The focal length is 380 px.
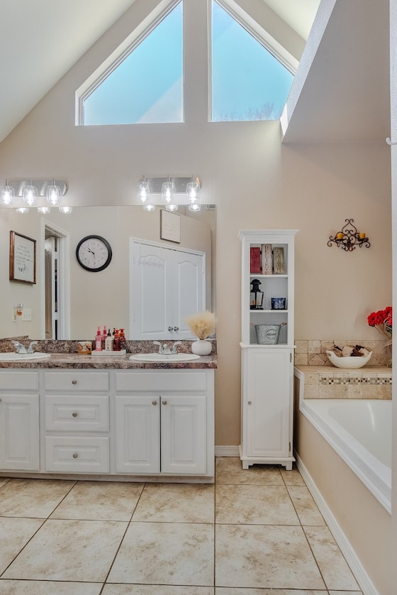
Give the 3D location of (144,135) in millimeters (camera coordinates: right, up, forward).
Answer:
(-441, 1320, 3195)

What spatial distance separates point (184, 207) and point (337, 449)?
6.82 ft

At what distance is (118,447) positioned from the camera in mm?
2536

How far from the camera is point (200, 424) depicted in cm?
253

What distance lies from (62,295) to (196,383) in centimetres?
136

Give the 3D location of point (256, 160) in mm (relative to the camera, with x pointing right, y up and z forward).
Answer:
(473, 1110, 3163)

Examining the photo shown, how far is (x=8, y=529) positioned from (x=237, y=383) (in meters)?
1.83

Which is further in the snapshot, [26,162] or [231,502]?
[26,162]

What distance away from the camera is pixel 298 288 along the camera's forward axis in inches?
122

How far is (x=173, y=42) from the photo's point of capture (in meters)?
3.26

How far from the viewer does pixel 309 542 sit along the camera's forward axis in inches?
75.5

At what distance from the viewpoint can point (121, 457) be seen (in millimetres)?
2530

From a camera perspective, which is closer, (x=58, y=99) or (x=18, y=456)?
(x=18, y=456)

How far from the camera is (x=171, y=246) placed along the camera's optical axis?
3116mm

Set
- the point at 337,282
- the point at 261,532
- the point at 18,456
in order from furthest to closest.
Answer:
the point at 337,282 > the point at 18,456 > the point at 261,532

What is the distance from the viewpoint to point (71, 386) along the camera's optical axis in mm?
2576

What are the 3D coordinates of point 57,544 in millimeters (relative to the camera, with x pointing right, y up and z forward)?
(-712, -1246, 1879)

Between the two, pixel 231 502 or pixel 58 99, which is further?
pixel 58 99

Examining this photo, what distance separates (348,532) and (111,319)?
83.8 inches

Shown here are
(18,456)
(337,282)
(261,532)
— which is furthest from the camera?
(337,282)

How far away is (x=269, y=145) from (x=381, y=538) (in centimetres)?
275

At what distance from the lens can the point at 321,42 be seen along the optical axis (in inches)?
81.8

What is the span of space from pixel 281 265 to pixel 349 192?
85 cm
